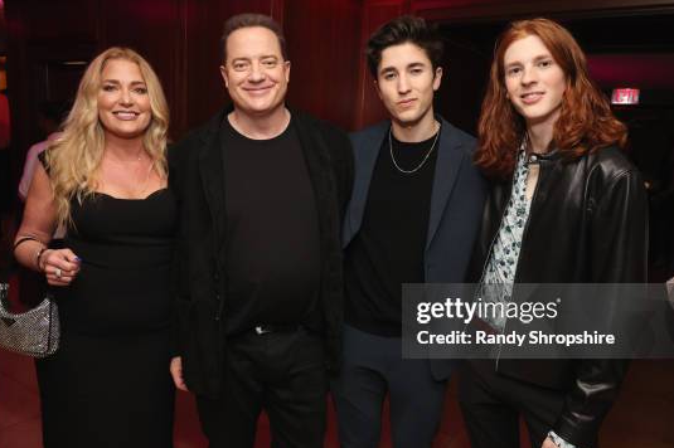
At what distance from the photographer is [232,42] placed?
179cm

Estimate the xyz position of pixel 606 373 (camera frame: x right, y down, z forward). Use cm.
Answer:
(68, 38, 138)

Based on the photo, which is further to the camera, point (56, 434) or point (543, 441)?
point (56, 434)

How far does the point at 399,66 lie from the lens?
177 cm

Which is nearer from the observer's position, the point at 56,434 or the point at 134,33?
the point at 56,434

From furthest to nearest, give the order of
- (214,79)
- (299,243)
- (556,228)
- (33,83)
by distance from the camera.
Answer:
1. (33,83)
2. (214,79)
3. (299,243)
4. (556,228)

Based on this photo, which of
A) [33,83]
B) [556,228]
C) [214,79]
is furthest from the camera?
[33,83]

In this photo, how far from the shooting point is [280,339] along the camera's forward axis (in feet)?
5.85

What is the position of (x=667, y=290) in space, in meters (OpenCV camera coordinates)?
(1.69, 0.34, 2.82)

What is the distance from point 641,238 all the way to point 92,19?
16.2 feet

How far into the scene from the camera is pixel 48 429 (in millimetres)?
1866

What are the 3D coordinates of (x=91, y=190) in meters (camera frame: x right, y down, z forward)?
(-0.79, -0.11, 1.76)

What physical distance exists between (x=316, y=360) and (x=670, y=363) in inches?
145

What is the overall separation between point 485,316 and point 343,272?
0.49 meters

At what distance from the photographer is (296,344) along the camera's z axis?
1.80m

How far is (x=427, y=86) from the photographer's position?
179 cm

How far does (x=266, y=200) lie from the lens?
1746mm

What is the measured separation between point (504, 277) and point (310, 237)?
614 millimetres

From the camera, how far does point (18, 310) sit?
4.64 metres

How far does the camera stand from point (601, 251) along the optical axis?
138 centimetres

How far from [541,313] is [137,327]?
4.18 ft

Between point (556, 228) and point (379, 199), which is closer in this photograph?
point (556, 228)

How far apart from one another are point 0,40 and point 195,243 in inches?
443
